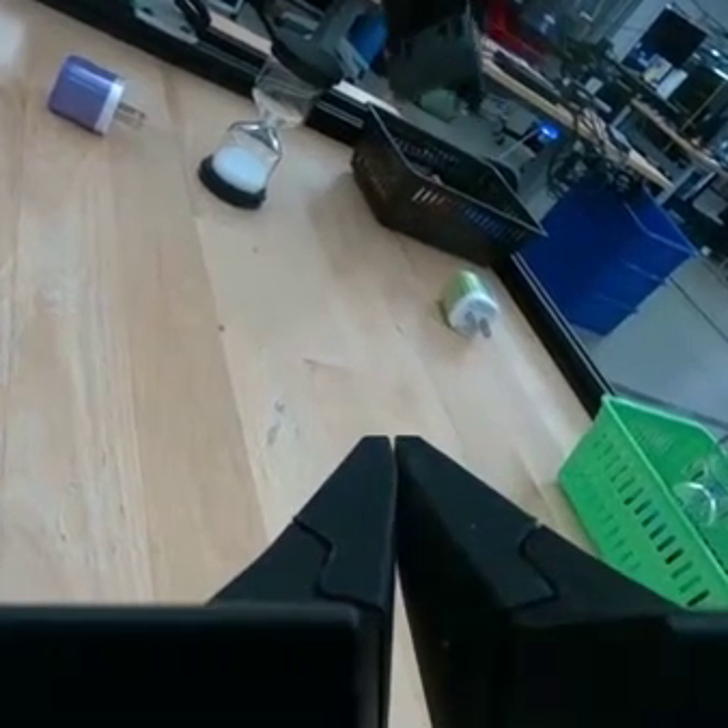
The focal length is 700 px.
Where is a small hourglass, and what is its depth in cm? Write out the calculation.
Location: (302, 70)
Edge pixels: (224, 201), (316, 43)
Apparent span = √((316 - 224)² + (201 - 43)²) = 183 px
Actual span ≈ 10.6 cm
Distance from the camera = focal length · actual span / apparent span = 700 · 10.6 / 183 = 40.5 cm
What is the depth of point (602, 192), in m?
3.035
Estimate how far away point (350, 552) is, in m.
0.068
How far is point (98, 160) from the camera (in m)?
0.381
